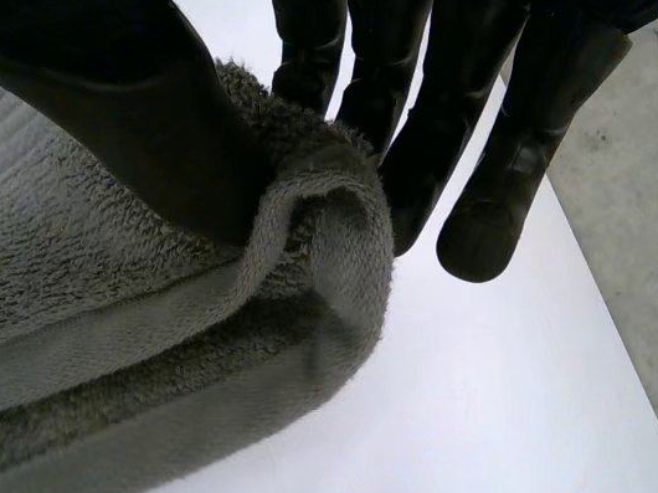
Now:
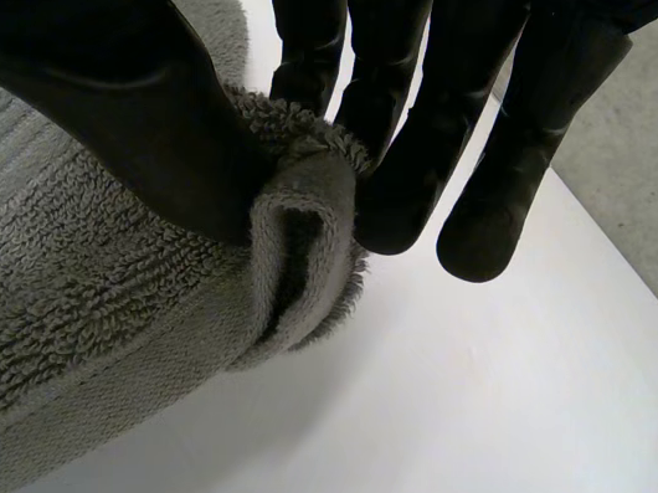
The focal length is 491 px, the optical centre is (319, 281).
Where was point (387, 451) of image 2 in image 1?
[378, 430]
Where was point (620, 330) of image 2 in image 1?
[586, 383]
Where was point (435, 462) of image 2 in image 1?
[409, 446]
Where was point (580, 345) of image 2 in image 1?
[547, 388]
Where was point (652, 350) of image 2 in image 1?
[610, 406]
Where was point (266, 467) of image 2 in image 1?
[298, 420]
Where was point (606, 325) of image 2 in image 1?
[575, 377]
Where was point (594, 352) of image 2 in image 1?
[557, 395]
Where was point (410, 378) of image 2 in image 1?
[406, 383]
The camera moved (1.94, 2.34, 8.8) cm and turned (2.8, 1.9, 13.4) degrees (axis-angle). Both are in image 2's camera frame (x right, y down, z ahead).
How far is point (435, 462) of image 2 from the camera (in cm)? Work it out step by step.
Match in image 1: (409, 446)
Lens distortion: small
Corrected for the turn = (409, 446) rotated by (-2.8, -1.9, -13.4) degrees = (433, 448)
Disparity in y = 448 - 462 = -14 px
Pixels from centre = 448 - 281 = 167 px
Depth = (focal length * move down - pixels from centre * move ahead) / disparity = (491 * 2.34 - 167 * 8.8) / (-14) = (1148.94 - 1469.6) / (-14) = -320.66 / (-14) = 22.9 cm
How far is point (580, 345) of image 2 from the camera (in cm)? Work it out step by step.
Match in image 1: (547, 388)
Lens distortion: small
Corrected for the turn = (547, 388) rotated by (-2.8, -1.9, -13.4) degrees = (551, 358)
Disparity in x = 551 - 580 = -29 px
Pixels from centre = 551 - 319 = 232 px
Depth = (focal length * move right - pixels from centre * move ahead) / disparity = (491 * 1.94 - 232 * 8.8) / (-29) = (952.54 - 2041.6) / (-29) = -1089.06 / (-29) = 37.6 cm
